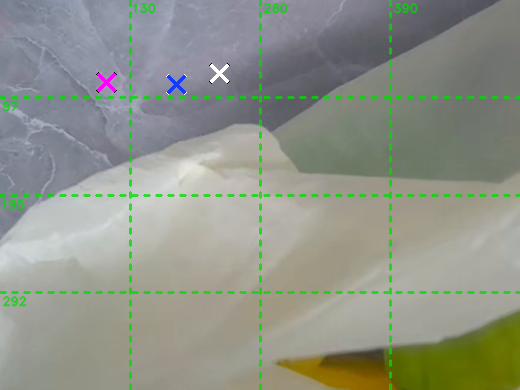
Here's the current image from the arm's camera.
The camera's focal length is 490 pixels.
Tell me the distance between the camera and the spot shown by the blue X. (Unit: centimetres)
35.6
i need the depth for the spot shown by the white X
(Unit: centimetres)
34.6
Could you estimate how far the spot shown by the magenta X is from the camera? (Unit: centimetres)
38.0
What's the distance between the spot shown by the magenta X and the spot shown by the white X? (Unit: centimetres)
9.8
